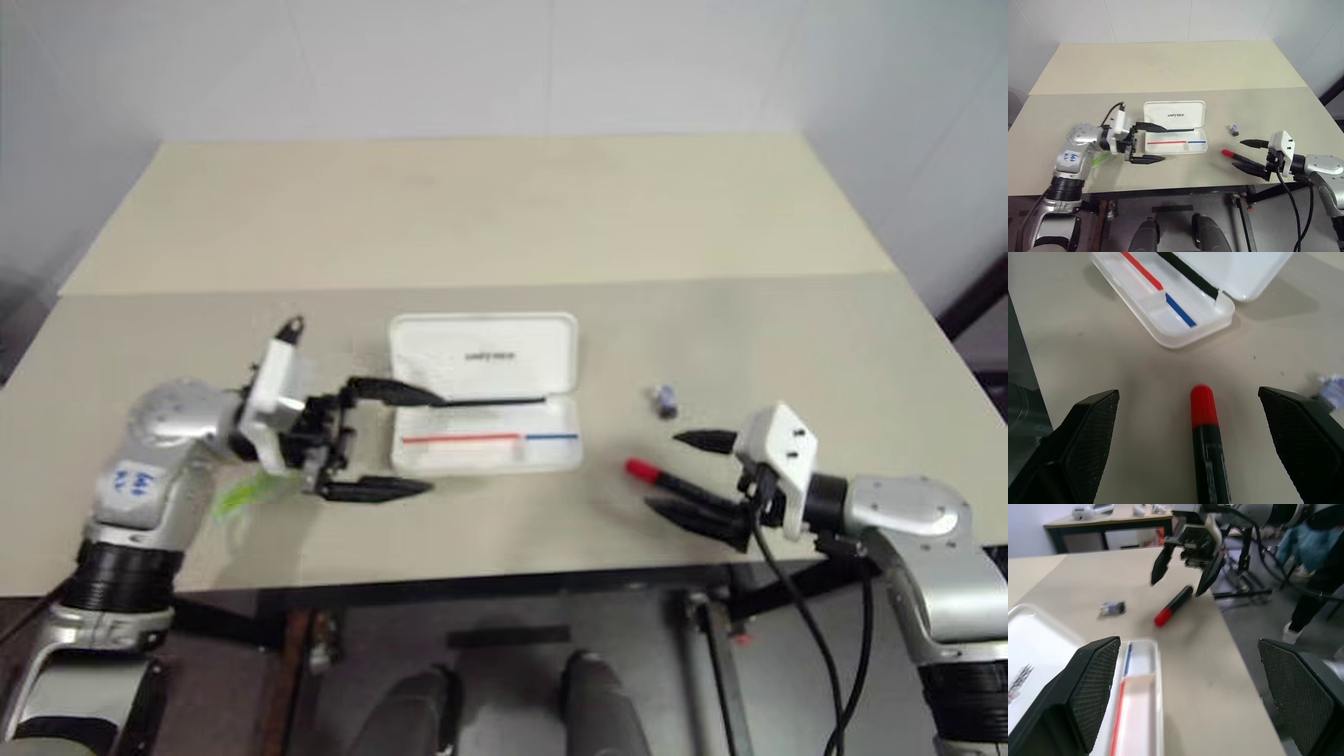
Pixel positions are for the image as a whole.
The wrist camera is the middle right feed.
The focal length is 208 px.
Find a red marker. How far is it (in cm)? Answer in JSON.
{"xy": [1207, 440], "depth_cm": 13.1}
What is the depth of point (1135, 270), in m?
0.254
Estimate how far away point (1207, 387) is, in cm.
16.5
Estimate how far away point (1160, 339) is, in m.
0.200
